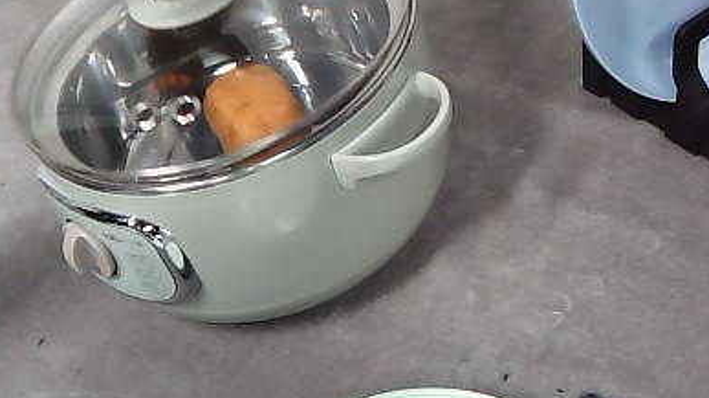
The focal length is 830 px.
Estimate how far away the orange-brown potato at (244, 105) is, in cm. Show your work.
Real size ≈ 5.3 cm
Opposite edges: (209, 123), (286, 85)
Size in pixels = √((286 - 209)² + (123 - 85)²) = 86 px
Depth = focal length · real size / size in pixels = 830 · 5.3 / 86 = 51.2 cm
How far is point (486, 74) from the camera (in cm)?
60.4
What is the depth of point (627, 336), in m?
0.44
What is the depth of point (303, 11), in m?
0.54
